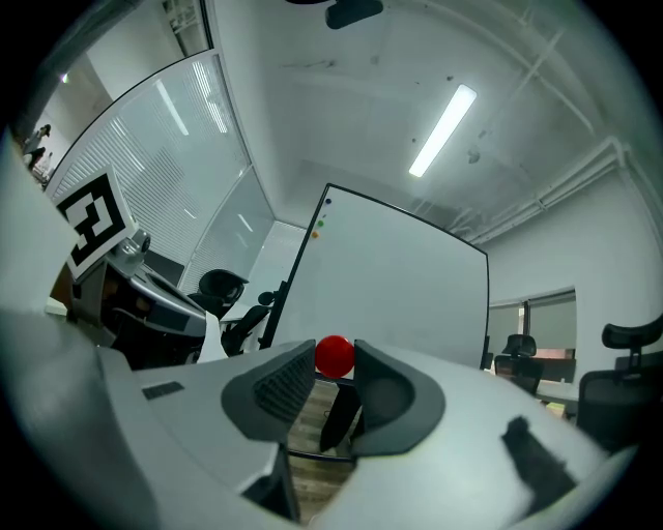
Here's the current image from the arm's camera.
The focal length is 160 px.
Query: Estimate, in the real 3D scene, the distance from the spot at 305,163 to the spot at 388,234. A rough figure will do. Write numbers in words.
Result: Ten feet
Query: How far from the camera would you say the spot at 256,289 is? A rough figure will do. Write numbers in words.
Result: Eight feet
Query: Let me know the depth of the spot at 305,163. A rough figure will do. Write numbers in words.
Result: Ten feet
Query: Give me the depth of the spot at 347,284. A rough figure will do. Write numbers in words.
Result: Two feet
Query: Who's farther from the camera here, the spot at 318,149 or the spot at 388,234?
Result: The spot at 318,149
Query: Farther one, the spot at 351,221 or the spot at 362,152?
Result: The spot at 362,152
